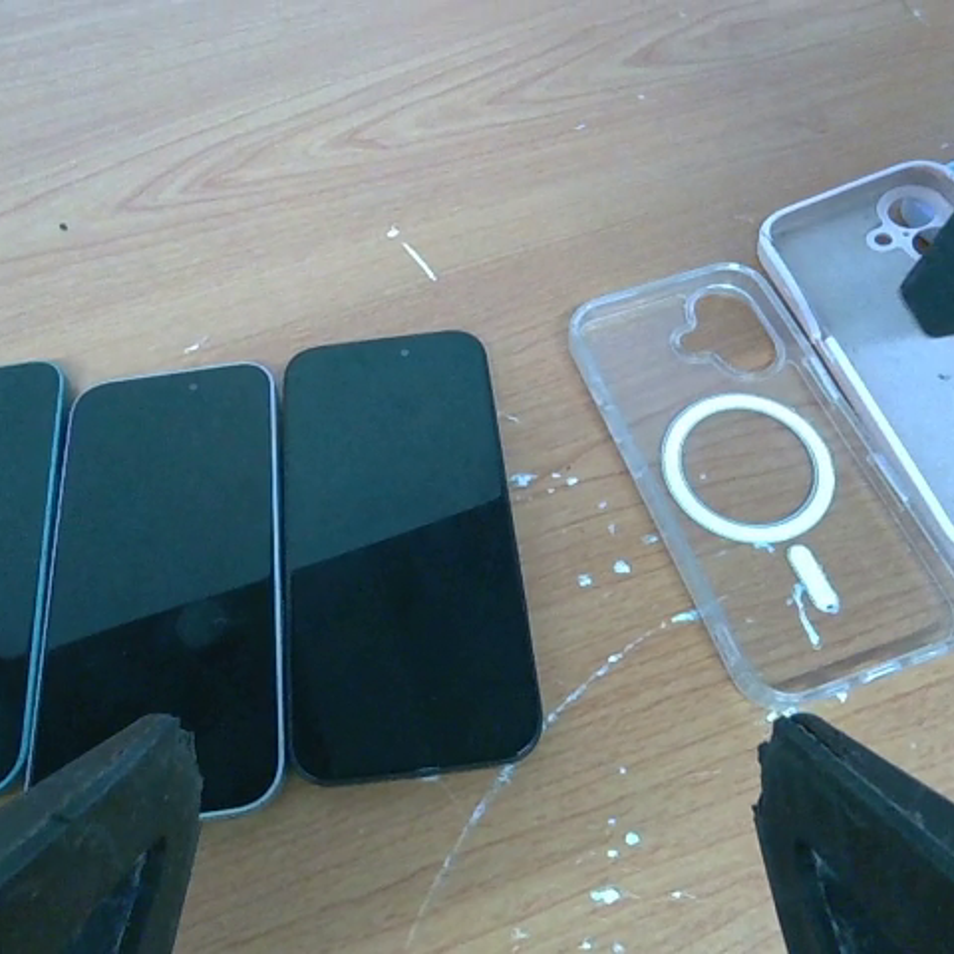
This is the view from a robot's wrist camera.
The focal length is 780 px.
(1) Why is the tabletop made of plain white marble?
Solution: The tabletop is not white marble; it has a brown wood-grain surface.
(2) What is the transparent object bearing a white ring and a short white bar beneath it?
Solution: A clear phone case
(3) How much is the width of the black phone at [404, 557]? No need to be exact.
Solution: 7 cm.
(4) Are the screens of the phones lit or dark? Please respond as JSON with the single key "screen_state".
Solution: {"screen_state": "dark"}
